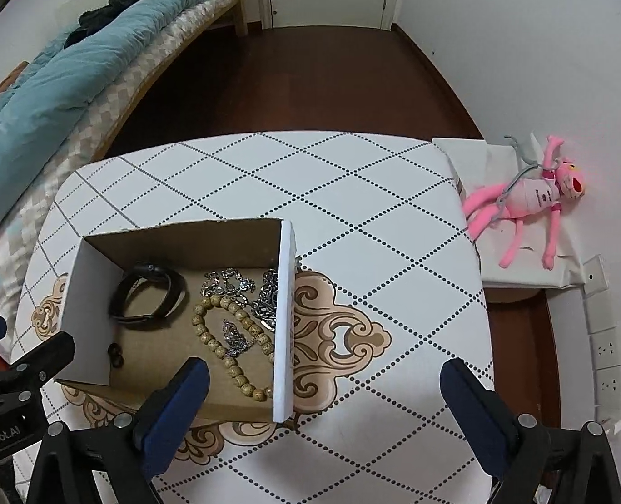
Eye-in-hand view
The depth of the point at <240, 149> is 30.1 centimetres.
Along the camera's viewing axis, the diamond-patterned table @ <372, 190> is 27.0 centimetres out.
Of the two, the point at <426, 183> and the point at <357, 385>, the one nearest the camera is the point at <357, 385>.
